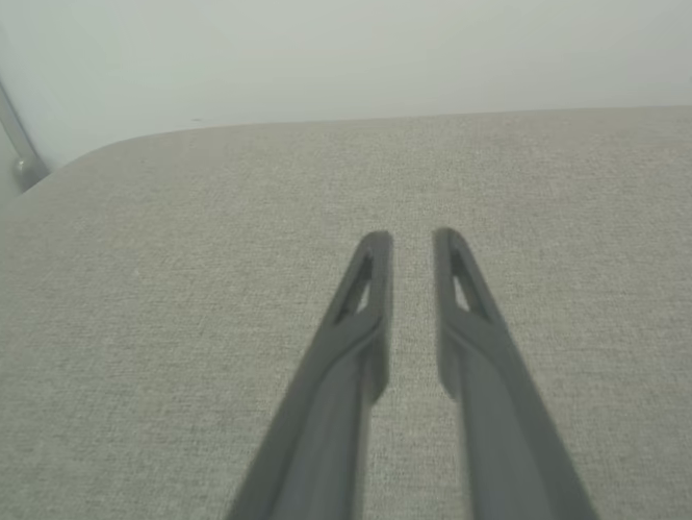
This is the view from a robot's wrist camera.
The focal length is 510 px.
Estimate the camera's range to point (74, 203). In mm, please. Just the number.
441

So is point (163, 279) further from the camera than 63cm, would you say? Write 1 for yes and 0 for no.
0

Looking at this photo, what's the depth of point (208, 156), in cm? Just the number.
47.3

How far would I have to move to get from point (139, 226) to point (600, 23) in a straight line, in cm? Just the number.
55.5

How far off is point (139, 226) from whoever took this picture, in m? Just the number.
0.386

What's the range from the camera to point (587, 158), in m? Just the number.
0.359

